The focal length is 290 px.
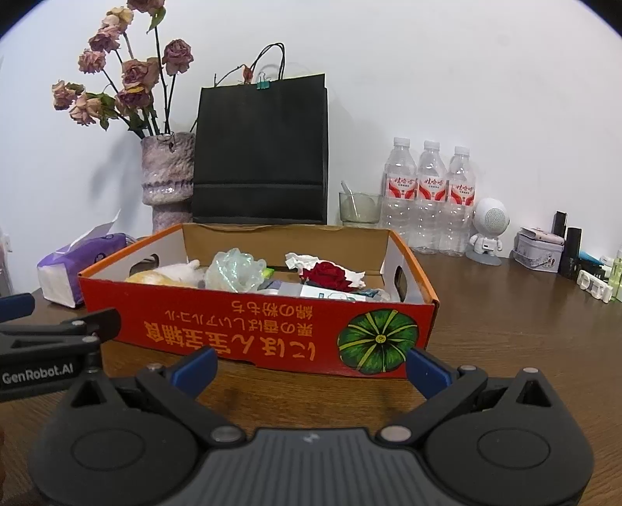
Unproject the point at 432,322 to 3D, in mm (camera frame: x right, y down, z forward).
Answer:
(87, 31, 197)

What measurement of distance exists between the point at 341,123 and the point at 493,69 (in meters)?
0.392

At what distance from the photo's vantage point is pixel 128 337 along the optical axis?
24.0cm

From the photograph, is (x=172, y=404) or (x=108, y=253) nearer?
(x=172, y=404)

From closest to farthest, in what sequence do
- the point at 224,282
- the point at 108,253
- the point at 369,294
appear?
the point at 224,282
the point at 369,294
the point at 108,253

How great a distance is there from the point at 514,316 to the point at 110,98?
2.840ft

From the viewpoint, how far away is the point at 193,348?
231 millimetres

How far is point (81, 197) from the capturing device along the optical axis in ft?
2.289

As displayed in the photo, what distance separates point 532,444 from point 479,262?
574 mm

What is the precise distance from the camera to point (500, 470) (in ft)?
0.123

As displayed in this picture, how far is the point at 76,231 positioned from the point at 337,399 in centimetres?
102.6

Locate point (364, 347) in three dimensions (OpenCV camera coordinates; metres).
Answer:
(0.039, 0.049, 0.209)

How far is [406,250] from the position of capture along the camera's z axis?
30.9 centimetres

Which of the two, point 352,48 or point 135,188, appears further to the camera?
point 135,188

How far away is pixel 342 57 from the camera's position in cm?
47.9

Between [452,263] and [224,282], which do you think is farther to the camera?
[452,263]

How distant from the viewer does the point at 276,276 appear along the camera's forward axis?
0.419 metres

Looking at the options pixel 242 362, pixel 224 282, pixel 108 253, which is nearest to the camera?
pixel 242 362

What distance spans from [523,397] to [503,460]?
1.59 inches

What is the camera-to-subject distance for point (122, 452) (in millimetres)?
42

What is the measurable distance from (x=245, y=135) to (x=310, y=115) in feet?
0.410

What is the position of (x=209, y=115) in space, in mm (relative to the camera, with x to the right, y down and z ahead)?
(-197, -317, 466)

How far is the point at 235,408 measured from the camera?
189 millimetres
